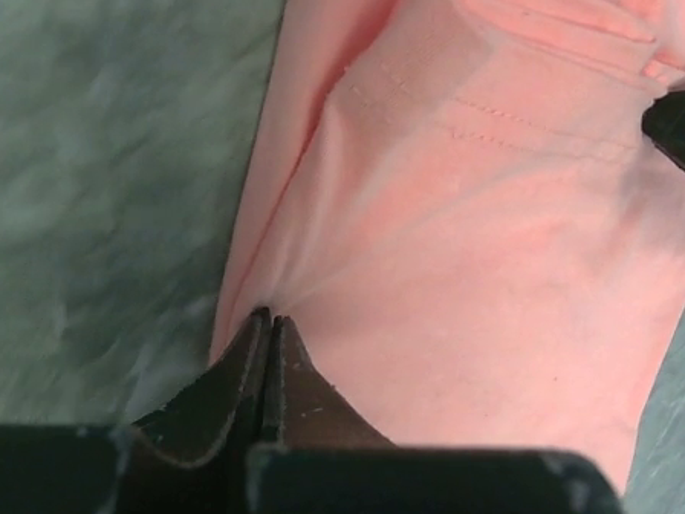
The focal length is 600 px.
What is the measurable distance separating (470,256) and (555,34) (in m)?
0.066

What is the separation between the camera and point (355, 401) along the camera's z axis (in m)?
0.180

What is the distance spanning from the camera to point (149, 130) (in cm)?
11.9

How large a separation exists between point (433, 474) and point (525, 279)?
18.0 cm

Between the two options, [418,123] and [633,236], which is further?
[633,236]

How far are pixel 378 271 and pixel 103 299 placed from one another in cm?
7.3

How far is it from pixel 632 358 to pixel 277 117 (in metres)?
0.215

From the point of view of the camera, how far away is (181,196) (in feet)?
0.422

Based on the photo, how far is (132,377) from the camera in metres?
0.139

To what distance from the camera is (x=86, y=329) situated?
0.127 meters

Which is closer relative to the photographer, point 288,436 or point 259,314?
point 288,436

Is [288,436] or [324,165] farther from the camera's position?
[324,165]

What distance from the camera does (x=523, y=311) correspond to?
211 millimetres

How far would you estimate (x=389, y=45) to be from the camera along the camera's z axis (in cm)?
14.1

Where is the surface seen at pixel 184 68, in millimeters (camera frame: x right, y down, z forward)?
(-32, -38, 118)

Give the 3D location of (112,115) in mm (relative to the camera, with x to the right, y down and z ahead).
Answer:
(-45, -27, 113)

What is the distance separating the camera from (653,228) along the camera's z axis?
0.239 metres
